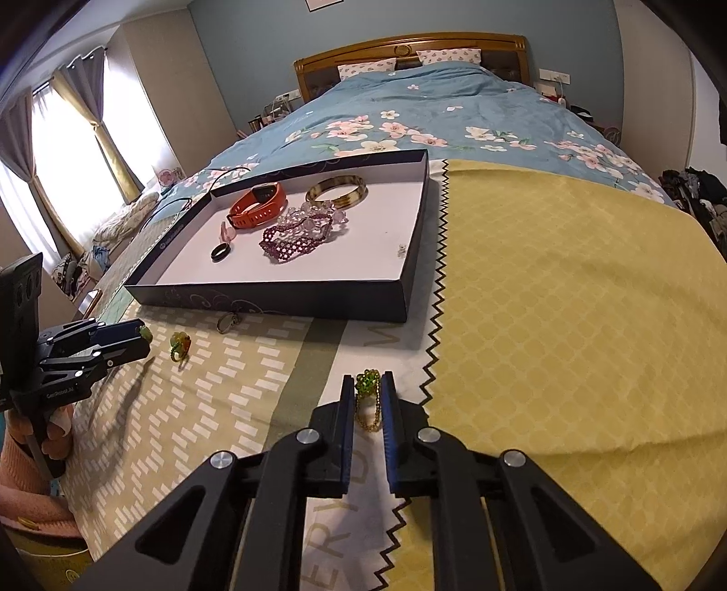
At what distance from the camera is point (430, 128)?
63.9cm

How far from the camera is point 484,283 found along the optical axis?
15.6 cm

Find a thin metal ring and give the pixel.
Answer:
[225, 322]

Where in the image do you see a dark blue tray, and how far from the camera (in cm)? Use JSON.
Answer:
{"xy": [291, 304], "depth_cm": 16.4}

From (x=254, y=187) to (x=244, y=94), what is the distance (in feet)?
9.148

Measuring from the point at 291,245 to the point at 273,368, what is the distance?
0.107 meters

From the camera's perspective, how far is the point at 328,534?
91 mm

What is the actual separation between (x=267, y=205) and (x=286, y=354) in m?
0.172

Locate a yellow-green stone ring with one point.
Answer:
(178, 348)

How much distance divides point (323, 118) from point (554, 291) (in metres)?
0.918

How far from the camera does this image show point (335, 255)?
20.3 centimetres

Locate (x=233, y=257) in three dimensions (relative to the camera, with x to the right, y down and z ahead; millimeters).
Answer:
(-124, -54, 240)

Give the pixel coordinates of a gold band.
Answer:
(367, 395)

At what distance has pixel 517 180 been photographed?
0.214 meters

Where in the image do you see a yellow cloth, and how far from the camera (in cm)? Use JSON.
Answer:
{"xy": [567, 318], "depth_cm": 12.6}

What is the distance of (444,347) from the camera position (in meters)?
0.137

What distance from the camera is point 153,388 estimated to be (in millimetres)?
164

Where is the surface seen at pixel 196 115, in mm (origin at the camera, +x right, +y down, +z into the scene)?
(-1586, -1873, 1751)

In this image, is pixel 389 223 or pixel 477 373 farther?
pixel 389 223

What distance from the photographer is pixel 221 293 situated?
173 millimetres

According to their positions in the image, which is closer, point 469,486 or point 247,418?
point 469,486

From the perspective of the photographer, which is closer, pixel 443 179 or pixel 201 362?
pixel 201 362
